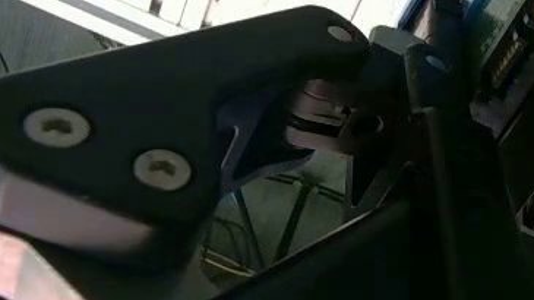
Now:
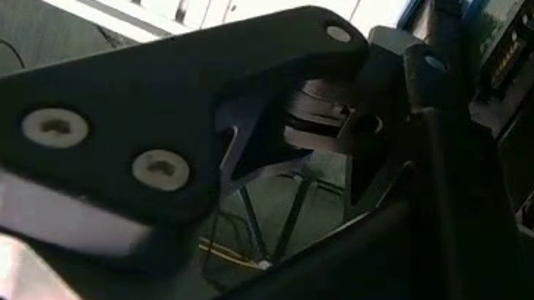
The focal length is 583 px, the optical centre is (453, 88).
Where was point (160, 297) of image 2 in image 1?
on the gripper
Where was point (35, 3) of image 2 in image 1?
[20, 1]
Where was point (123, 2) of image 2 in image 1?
out of view
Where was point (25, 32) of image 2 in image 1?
[9, 32]
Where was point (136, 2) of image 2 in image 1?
out of view
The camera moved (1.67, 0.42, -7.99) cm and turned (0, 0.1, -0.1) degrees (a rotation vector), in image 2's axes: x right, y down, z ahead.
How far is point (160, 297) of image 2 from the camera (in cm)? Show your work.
Match in image 1: it moves with the camera, so can't triangulate
Depth: about 6.4 cm
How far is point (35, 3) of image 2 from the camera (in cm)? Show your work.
Match in image 1: (20, 1)
Lens distortion: too large to triangulate
Depth: about 142.8 cm
